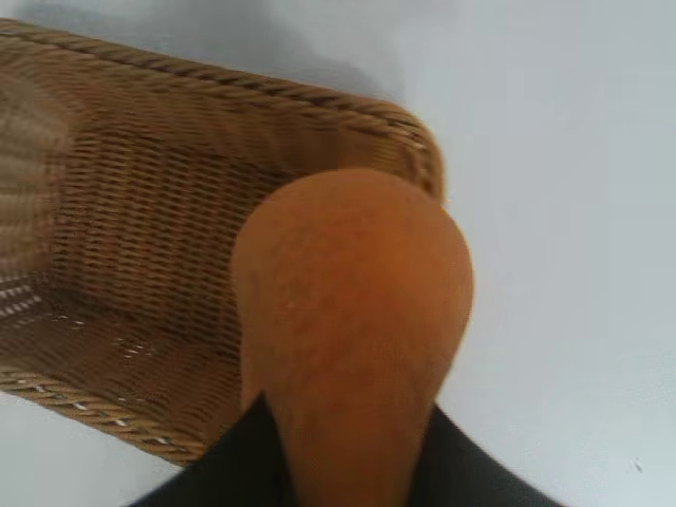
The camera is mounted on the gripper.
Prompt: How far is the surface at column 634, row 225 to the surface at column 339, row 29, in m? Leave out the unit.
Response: 0.213

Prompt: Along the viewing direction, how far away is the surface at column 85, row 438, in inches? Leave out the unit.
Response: 13.4

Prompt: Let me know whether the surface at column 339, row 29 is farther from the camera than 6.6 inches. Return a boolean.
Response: true

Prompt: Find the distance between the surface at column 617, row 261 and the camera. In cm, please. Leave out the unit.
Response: 31.1

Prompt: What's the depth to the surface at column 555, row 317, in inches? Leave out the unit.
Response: 12.2

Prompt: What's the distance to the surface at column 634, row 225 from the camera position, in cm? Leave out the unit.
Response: 31.4

